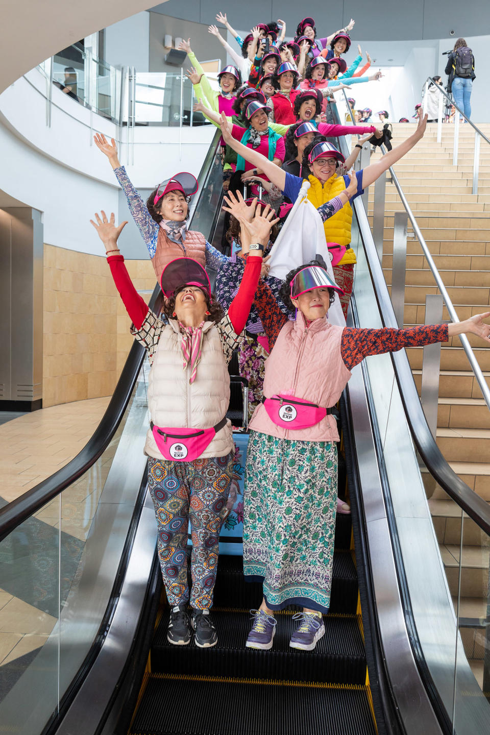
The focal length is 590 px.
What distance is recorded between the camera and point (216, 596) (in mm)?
2977

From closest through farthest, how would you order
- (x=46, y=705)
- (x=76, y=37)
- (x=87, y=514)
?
(x=46, y=705) < (x=87, y=514) < (x=76, y=37)

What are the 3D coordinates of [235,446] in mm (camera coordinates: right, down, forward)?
(-49, 408, 3023)

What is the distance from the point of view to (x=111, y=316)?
39.4 ft

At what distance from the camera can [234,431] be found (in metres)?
3.31

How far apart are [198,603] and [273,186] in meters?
2.97

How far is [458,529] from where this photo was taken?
1993 mm

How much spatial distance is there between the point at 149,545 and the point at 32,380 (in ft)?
23.6

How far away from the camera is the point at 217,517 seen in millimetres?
2570

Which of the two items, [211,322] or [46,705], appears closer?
[46,705]

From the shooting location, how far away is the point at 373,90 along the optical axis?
19562mm

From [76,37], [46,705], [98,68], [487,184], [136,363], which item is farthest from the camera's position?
[98,68]

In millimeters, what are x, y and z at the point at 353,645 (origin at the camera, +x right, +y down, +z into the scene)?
(494, 1262, 2664)

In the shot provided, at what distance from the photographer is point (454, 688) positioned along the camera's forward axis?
2016 millimetres

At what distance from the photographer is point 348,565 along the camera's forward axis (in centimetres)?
302

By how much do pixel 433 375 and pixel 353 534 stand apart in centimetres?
95

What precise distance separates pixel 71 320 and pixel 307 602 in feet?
29.4

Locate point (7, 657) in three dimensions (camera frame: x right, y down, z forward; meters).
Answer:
(-0.70, 0.86, 1.74)

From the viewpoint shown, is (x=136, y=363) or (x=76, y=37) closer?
(x=136, y=363)

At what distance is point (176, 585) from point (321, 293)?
1.44 metres

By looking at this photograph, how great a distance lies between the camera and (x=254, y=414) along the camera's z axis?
2.65 meters

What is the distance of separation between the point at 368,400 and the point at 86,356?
8494 millimetres

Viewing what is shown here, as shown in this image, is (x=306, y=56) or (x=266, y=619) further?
(x=306, y=56)
